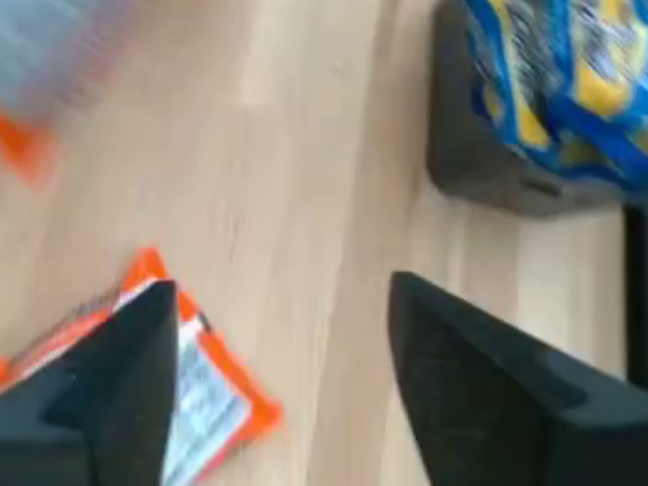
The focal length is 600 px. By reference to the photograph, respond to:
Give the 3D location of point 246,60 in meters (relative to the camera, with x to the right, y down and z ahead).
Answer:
(-0.055, -0.130, 0.416)

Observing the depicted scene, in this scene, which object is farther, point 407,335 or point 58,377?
point 407,335

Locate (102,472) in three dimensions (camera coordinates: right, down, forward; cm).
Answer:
(-2.2, 2.3, 5.9)

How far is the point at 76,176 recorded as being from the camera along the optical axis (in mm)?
346

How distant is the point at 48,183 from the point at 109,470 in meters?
0.32

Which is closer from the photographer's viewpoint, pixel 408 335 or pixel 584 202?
pixel 408 335

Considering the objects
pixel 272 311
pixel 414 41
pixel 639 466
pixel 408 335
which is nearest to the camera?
pixel 639 466

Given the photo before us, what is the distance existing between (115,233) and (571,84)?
27.4 cm

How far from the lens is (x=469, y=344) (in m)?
0.08

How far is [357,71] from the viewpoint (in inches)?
17.94

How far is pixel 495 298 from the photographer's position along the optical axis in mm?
461

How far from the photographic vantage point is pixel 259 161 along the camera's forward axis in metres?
0.40

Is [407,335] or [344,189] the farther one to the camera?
[344,189]

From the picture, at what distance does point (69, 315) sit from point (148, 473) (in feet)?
0.91

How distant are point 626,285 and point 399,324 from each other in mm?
470

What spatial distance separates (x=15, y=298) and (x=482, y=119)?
0.30 meters

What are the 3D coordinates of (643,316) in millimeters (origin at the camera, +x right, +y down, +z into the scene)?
(237, 54, 501)

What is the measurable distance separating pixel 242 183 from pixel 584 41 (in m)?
0.22

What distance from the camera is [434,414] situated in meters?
0.09

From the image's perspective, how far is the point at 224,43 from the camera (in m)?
0.41

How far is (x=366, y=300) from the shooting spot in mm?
415

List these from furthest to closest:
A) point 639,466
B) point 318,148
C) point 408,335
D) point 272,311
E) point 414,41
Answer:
point 414,41 > point 318,148 > point 272,311 > point 408,335 > point 639,466

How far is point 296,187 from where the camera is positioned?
411mm
